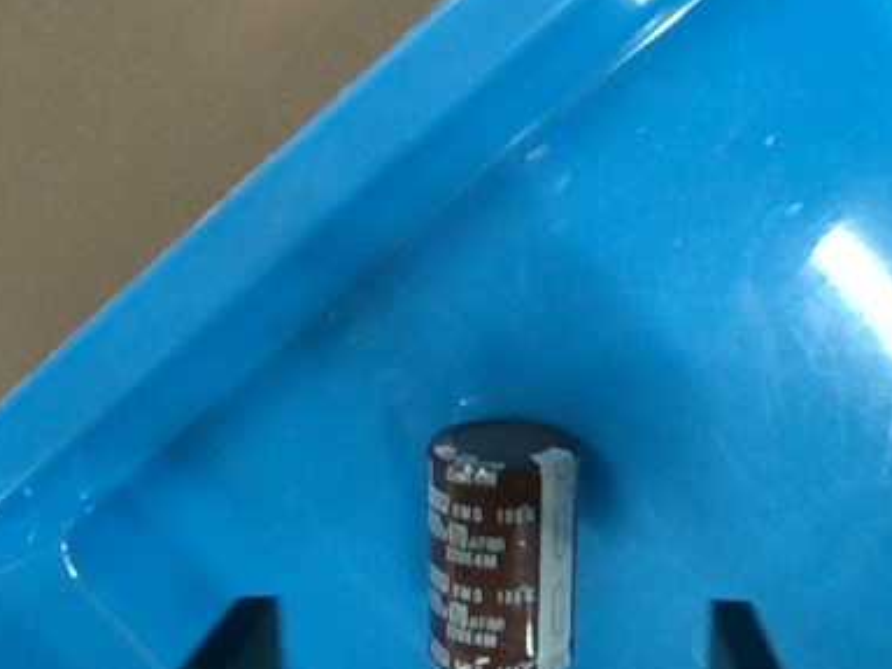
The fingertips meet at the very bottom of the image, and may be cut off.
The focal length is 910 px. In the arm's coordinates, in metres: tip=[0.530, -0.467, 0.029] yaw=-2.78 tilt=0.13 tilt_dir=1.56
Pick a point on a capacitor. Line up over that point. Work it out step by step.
Capacitor: at (499, 553)
Spot straight below the gripper: (494, 661)
Error right in the image ≈ 0.001 m
Error up in the image ≈ 0.021 m
Image right, in the arm's axes = (cos(yaw), sin(yaw)) = (cos(-2.78), sin(-2.78)) = (-0.935, -0.354)
Image up, in the arm's axes = (-sin(yaw), cos(yaw)) = (0.354, -0.935)
Move = error right · image right + error up · image up = 0.001 · (-0.935, -0.354) + 0.021 · (0.354, -0.935) = (0.006, -0.020) m
Target = tip + move = (0.530, -0.467) + (0.006, -0.020) = (0.536, -0.487) m
Length of the move = √(0.006² + (-0.020)²) = 0.021 m
Lined up already (within 0.02 m)? 0.021 ≥ 0.02, so no
